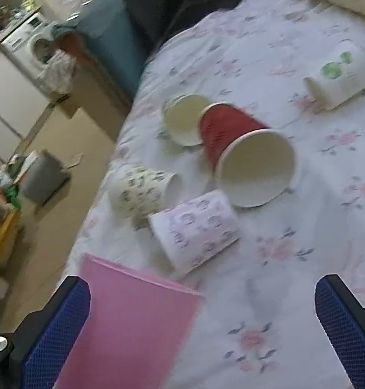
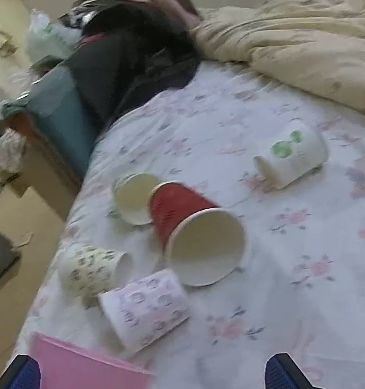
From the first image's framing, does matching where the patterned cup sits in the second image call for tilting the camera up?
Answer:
yes
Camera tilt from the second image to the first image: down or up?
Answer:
down
